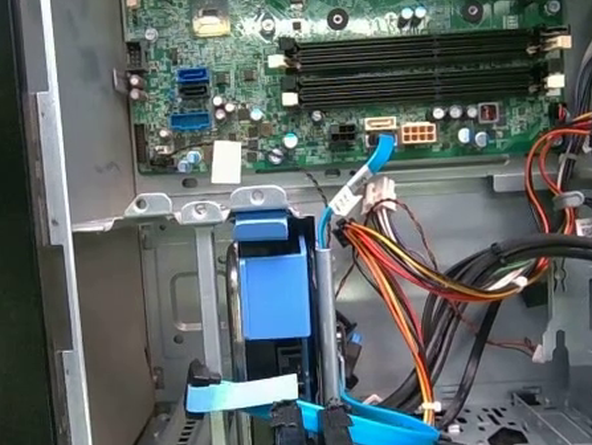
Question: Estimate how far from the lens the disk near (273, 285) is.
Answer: Looks like 16.7 centimeters.

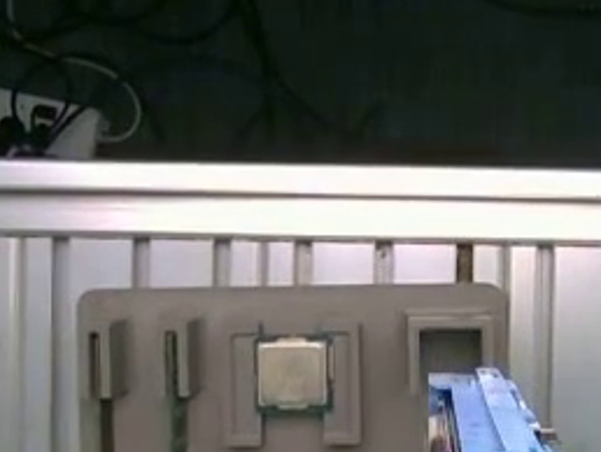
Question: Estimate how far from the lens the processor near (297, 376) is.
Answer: Looks like 43.9 centimeters.

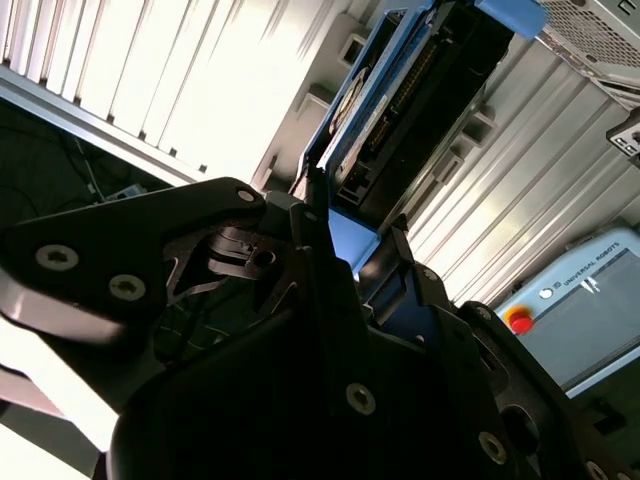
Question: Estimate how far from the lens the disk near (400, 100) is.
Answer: Looks like 12.8 centimeters.

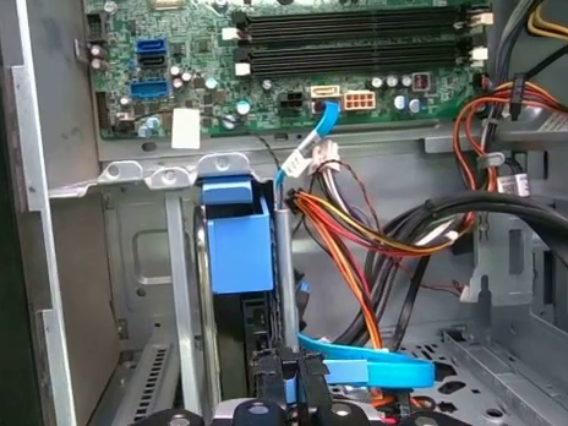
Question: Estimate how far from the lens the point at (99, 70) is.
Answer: Looks like 28.7 centimeters.

